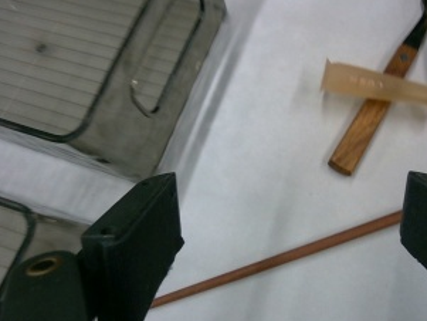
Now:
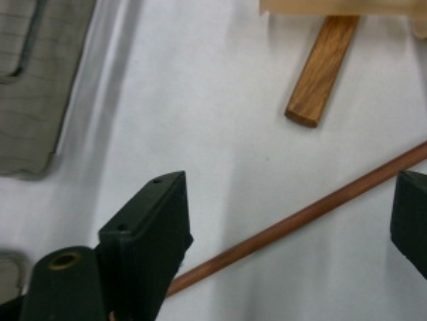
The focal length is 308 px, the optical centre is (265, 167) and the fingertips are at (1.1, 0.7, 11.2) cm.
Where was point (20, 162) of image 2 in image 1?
[139, 169]
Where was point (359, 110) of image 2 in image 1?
[384, 168]
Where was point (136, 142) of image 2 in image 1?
[216, 167]
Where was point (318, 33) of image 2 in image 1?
[359, 108]
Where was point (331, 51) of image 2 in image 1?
[367, 123]
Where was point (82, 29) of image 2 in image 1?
[192, 83]
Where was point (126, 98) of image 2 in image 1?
[213, 135]
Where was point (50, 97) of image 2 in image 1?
[162, 128]
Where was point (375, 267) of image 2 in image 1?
[383, 289]
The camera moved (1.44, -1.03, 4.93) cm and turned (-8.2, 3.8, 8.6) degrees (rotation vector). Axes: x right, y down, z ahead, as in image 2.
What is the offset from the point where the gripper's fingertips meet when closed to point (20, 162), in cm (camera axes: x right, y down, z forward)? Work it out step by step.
Match in image 1: (139, 169)
Lens distortion: small
Without the rotation = (139, 169) rotated by (8.2, -3.8, -8.6) degrees = (112, 145)
Disparity in x = 112 - 20 = 92 px
Pixels from centre = 112 - 265 = -153 px
Depth = (focal length · move right - pixels from centre · move ahead) / disparity = (308 · 1.44 - (-153) · 4.93) / 92 = (443.52 - (-754.29)) / 92 = 1197.81 / 92 = 13.0 cm
Right of the camera = (x - centre x) · depth / focal length = (20 - 265) · 13.0 / 308 = -10.3 cm
Down from the camera = (y - centre y) · depth / focal length = (162 - 167) · 13.0 / 308 = -0.2 cm
Offset = (right, down, depth) - fingertips = (-10.3, -0.2, 13.0) - (1.1, 0.7, 11.2) = (-11.4, -0.9, 1.8) cm
Between the fingers? no
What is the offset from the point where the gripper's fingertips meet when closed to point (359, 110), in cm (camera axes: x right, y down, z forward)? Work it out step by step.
Match in image 1: (384, 168)
Lens distortion: small
Without the rotation = (384, 168) rotated by (8.2, -3.8, -8.6) degrees = (358, 108)
Disparity in y = 108 - 110 = -2 px, too small to triangulate
Estimated depth ≈ 14.4 cm
Right of the camera = (x - centre x) · depth / focal length = (359 - 265) · 14.4 / 308 = 4.4 cm
Down from the camera = (y - centre y) · depth / focal length = (110 - 167) · 14.4 / 308 = -2.7 cm
Offset = (right, down, depth) - fingertips = (4.4, -2.7, 14.4) - (1.1, 0.7, 11.2) = (3.3, -3.4, 3.2) cm
Between the fingers? no
